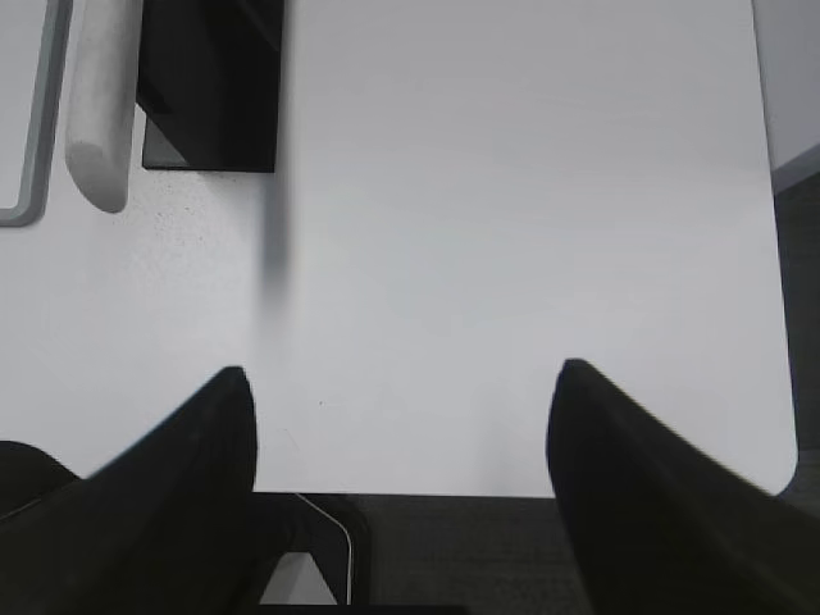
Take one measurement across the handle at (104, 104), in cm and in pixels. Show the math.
Actual span ≈ 2.2 cm
Edges: (71, 101), (133, 107)
Span in pixels = √((133 - 71)² + (107 - 101)²) = 62 px
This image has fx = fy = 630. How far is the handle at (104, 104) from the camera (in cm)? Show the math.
Depth = focal length · actual span / span in pixels = 630 · 2.2 / 62 = 22.4 cm
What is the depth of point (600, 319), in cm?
36.7
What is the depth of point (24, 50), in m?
0.380
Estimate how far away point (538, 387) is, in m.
0.360
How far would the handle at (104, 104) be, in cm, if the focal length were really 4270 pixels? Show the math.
Depth = focal length · actual span / span in pixels = 4270 · 2.2 / 62 = 151.5 cm
